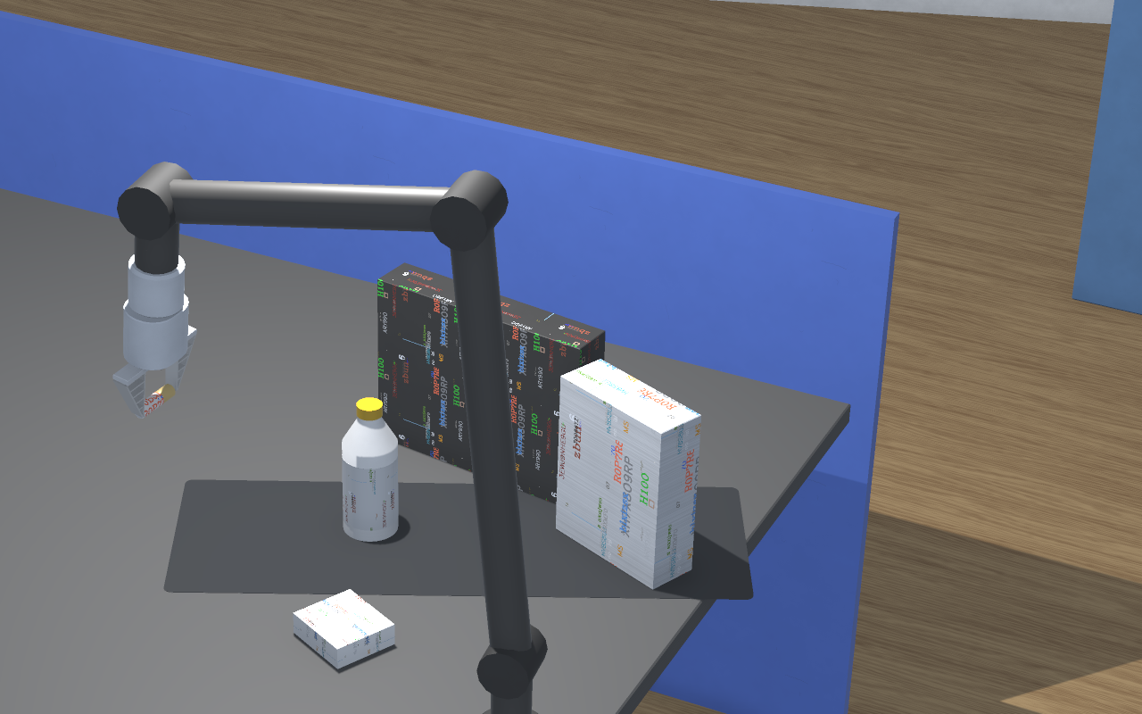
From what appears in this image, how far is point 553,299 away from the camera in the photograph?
3.490 m

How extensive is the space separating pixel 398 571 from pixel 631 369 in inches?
21.67

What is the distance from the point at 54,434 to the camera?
10.311 feet

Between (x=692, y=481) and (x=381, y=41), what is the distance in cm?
311.8

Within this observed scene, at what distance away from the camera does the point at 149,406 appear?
2546mm

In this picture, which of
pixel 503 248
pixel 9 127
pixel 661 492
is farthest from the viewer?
pixel 9 127

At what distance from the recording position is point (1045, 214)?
5133 millimetres

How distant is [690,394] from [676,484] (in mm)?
443

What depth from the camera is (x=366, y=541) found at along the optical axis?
295.7cm

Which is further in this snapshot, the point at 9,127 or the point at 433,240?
the point at 9,127

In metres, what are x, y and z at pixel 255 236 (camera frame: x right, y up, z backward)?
(-0.451, 0.173, -3.667)

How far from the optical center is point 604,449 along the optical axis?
2.873 meters

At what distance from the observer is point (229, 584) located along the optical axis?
113.17 inches

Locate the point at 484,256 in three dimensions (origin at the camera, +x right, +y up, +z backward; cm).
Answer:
(-8.0, 9.2, -234.7)

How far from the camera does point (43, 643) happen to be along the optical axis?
2.767 m

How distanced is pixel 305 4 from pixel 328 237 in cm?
247.8

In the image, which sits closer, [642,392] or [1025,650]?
[642,392]

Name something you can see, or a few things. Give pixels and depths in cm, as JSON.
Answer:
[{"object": "battery", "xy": [158, 399], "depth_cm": 255.7}]
